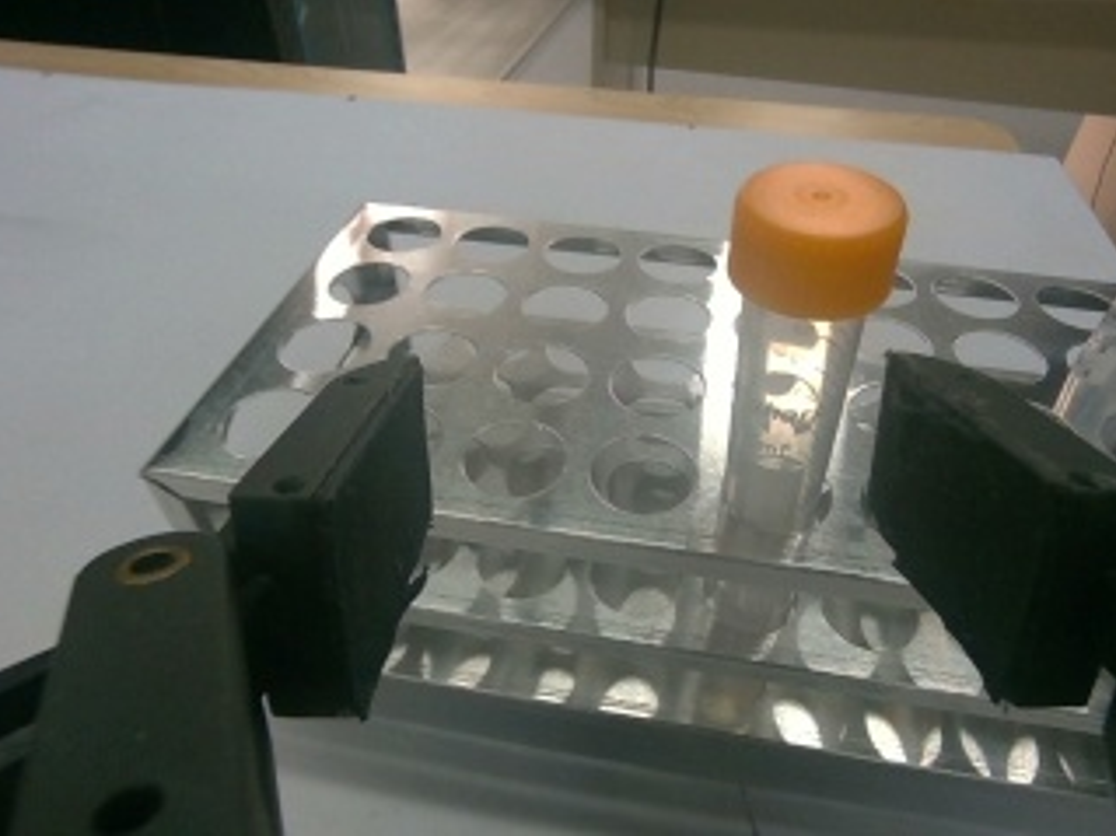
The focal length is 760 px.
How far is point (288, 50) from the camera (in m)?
1.475
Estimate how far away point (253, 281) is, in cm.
30.8
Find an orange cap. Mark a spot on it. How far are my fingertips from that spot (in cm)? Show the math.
Where the fingertips would meet: at (657, 460), depth: about 11.2 cm
Orange cap: at (816, 211), depth: about 8.9 cm
Ahead = object depth - fingertip depth = 8.9 - 11.2 = -2.3 cm
Right of the fingertips: about 1.7 cm
Down from the fingertips: about -3.0 cm
Total distance = sqrt(ahead^2 + right^2 + down^2) = sqrt((-2.3)^2 + 1.7^2 + (-3.0)^2) = 4.1 cm
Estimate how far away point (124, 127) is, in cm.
41.5
